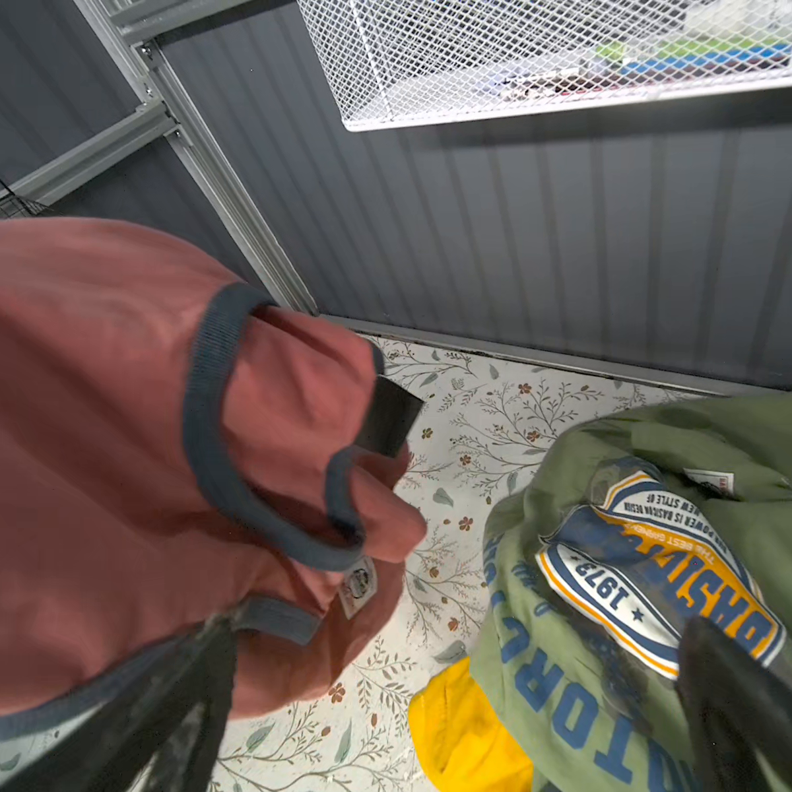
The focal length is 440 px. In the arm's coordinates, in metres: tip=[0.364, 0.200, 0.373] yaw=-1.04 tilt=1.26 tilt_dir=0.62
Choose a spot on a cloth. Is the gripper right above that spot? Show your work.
Cloth: at (47, 317)
Going straight down, the gripper lands at: (556, 769)
Gap right in the image ≈ -0.118 m
Gap up in the image ≈ 0.083 m
Image right, in the arm's axes = (cos(yaw), sin(yaw)) = (cos(-1.04), sin(-1.04)) = (0.506, -0.862)
Image up, in the arm's axes = (-sin(yaw), cos(yaw)) = (0.862, 0.506)
Move = gap right × image right + gap up × image up = -0.118 × (0.506, -0.862) + 0.083 × (0.862, 0.506) = (0.012, 0.144) m
New position = tip + move = (0.364, 0.200) + (0.012, 0.144) = (0.376, 0.344) m
Length of the move = √(0.012² + 0.144²) = 0.144 m
Lined up (within 0.02 m)? 0.144 ≥ 0.02, so no
